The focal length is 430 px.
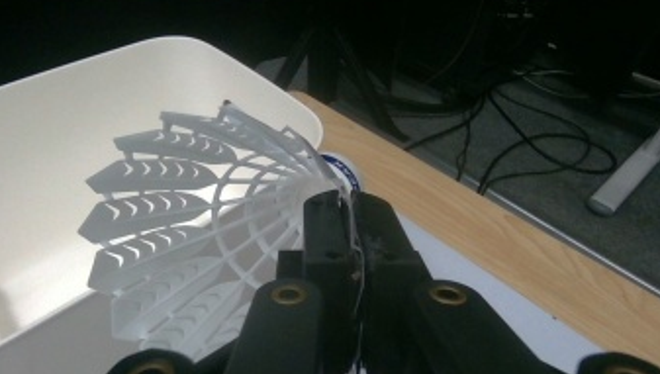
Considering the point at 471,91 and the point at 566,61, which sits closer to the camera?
the point at 471,91

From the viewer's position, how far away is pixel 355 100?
1642 millimetres

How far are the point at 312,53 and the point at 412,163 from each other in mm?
1145

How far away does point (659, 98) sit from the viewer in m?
1.725

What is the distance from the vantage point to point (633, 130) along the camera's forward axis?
5.207ft

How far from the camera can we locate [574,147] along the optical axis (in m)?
1.509

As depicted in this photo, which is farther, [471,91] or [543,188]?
[471,91]

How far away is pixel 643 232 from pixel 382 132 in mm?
817

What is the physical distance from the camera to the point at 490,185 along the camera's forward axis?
4.490ft

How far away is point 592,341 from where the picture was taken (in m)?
0.341

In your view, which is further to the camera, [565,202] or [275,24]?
[275,24]

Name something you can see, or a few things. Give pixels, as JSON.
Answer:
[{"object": "shuttlecock", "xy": [183, 228]}]

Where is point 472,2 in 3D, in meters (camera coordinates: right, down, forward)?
(0.422, -0.546, 1.315)

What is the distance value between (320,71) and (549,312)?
132.8 cm

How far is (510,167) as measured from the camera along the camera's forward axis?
4.697 feet

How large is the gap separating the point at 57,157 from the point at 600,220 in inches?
54.41

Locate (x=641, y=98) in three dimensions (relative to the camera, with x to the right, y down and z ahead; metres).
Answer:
(1.191, -0.336, 1.724)

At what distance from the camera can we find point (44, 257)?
1.094ft
